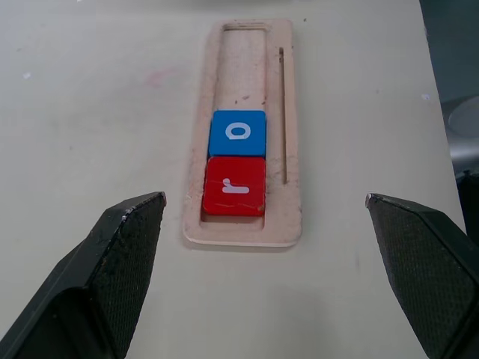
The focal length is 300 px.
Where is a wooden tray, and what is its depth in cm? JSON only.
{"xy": [248, 71], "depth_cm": 20.0}
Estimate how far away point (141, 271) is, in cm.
8.0
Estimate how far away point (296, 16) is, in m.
0.227
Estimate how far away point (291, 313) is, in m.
0.133
